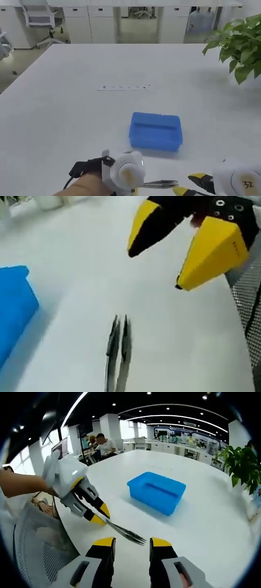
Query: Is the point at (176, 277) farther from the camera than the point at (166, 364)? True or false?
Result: True.
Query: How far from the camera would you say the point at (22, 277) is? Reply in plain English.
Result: 182 mm, roughly.
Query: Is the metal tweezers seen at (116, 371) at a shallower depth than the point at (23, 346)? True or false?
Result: True.
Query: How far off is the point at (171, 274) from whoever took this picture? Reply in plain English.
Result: Depth: 238 mm.
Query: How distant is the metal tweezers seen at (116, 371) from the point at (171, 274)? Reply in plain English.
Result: Approximately 145 mm.
